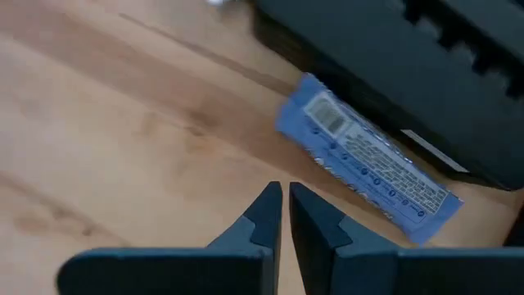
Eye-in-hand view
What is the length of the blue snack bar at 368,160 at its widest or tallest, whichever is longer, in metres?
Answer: 0.124 m
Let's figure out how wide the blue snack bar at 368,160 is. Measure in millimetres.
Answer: 35 mm
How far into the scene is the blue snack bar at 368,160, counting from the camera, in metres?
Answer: 0.153 m
